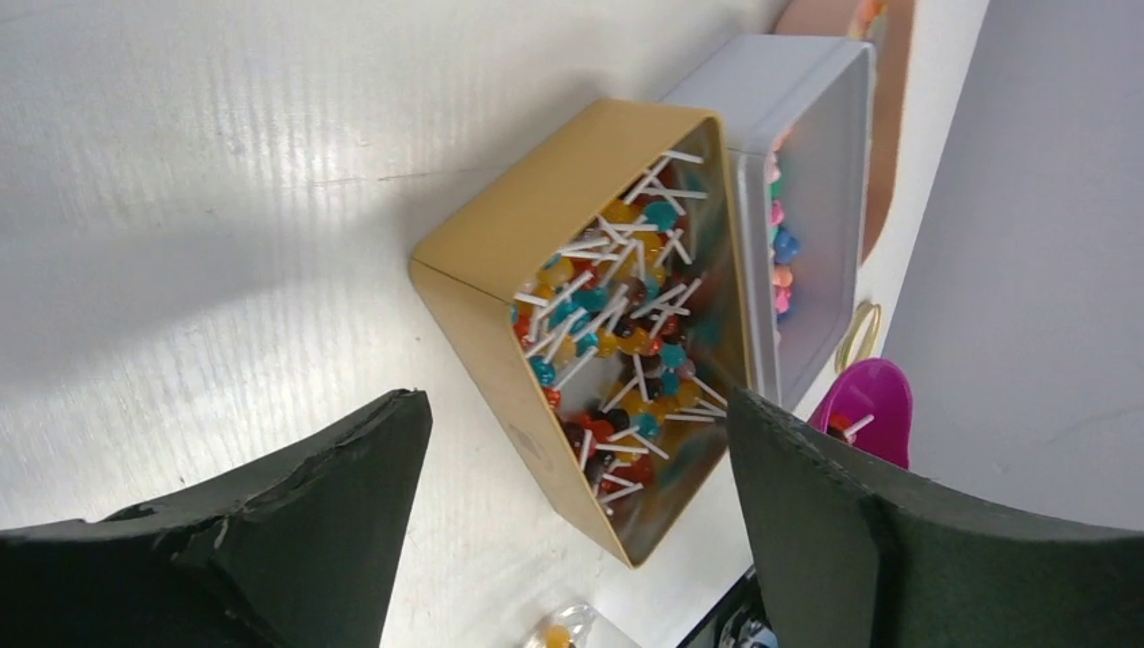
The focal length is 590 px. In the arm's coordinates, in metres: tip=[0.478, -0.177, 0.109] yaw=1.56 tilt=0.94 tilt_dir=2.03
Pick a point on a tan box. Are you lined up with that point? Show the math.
Tan box: at (486, 250)
Spot straight below the gripper: (392, 312)
Offset right in the picture ≈ 0.015 m
Offset up in the picture ≈ 0.024 m
Picture right, in the arm's axes = (cos(yaw), sin(yaw)) = (cos(1.56), sin(1.56)) = (0.011, 1.000)
Picture up, in the arm's axes = (-sin(yaw), cos(yaw)) = (-1.000, 0.011)
Move = offset right × picture right + offset up × picture up = 0.015 × (0.011, 1.000) + 0.024 × (-1.000, 0.011) = (-0.024, 0.015) m
New position = tip + move = (0.478, -0.177) + (-0.024, 0.015) = (0.454, -0.162) m
Length of the move = √((-0.024)² + 0.015²) = 0.028 m
Lined up (within 0.02 m)? 0.028 ≥ 0.02, so no
